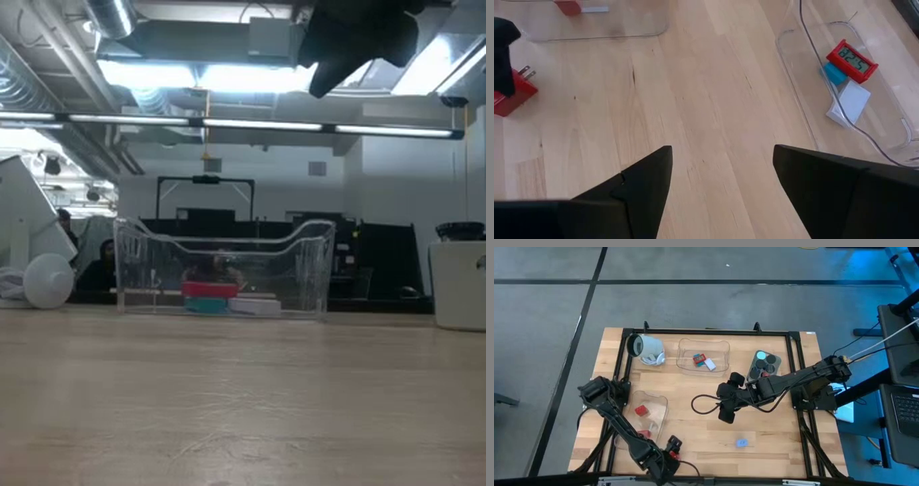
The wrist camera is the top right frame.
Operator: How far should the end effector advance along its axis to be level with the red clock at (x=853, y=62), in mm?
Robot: 226mm
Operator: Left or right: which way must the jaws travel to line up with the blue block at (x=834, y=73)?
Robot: right
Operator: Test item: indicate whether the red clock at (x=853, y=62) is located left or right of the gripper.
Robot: right
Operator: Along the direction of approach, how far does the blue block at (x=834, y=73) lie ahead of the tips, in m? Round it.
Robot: 0.23m
